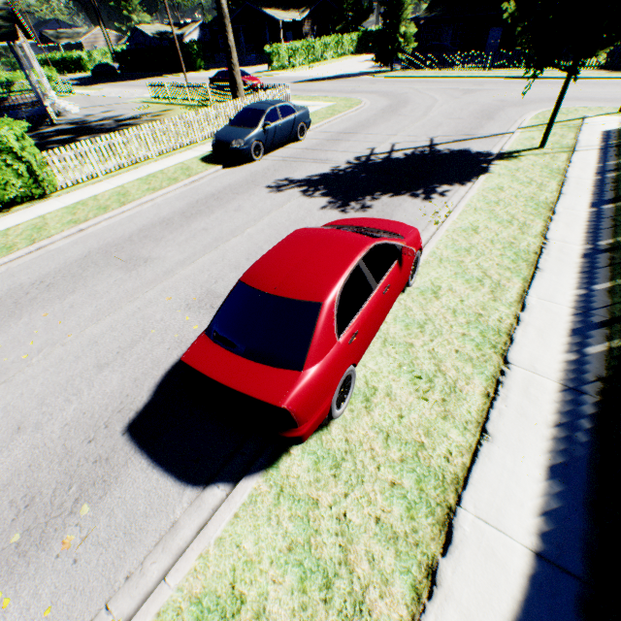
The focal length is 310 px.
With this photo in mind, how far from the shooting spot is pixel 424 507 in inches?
129

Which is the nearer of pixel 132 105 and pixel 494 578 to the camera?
pixel 494 578

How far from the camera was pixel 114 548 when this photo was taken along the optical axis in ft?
10.9

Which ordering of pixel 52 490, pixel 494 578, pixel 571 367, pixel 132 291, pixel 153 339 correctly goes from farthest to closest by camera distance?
pixel 132 291 → pixel 153 339 → pixel 571 367 → pixel 52 490 → pixel 494 578

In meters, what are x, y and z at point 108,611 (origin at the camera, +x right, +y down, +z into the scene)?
(-1.92, 2.87, 2.95)

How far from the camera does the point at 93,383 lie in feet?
16.1

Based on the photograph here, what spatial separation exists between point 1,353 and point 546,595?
327 inches

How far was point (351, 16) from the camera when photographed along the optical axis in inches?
1940

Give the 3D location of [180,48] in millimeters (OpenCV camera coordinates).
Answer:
(-17535, -35530, 42031)

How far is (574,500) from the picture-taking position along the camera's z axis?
3250 mm

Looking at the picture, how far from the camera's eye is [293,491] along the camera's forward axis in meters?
3.49

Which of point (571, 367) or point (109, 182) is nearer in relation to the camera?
point (571, 367)

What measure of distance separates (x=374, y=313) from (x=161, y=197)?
9453 mm

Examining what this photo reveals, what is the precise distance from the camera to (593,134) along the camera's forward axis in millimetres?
11797

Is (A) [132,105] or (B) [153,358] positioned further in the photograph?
(A) [132,105]

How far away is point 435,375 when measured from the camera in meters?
4.48

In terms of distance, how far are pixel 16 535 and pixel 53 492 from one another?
18.0 inches

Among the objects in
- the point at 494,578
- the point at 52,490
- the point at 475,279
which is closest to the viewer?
the point at 494,578

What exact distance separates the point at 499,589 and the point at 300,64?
4927cm

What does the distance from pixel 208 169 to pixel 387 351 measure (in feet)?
35.0

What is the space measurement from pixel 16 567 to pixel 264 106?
571 inches

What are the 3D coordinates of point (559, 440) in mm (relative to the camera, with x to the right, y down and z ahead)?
(2970, 1546, 3705)

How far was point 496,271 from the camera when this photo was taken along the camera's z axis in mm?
6129
